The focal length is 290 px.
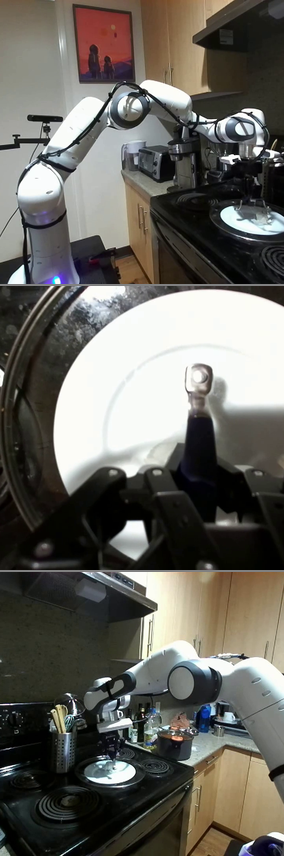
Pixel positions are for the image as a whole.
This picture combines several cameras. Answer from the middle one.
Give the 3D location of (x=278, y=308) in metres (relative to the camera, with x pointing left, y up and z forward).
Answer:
(-0.089, 0.079, 0.194)

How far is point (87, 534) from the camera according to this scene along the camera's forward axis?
89 mm

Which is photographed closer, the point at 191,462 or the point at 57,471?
the point at 191,462

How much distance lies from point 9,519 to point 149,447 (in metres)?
0.160

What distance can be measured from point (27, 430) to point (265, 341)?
0.661ft

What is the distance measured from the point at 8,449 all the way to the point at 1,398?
0.146 ft

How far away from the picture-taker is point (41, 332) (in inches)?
9.05

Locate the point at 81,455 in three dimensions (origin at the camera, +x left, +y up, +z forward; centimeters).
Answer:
(5.0, -2.3, 23.6)

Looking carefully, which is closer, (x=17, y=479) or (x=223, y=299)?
(x=223, y=299)

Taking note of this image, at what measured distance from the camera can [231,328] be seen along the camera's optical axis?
0.202 metres

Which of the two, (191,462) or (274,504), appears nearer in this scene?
(274,504)

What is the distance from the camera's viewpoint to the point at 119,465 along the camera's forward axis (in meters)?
0.240

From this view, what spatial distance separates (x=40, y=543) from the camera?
85 millimetres

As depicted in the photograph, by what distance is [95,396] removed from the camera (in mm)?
223

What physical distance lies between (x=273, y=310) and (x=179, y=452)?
0.121 metres

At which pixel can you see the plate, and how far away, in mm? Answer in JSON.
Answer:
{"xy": [147, 384], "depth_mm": 221}

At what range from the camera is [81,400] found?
22.3cm

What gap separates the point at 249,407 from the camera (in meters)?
0.219
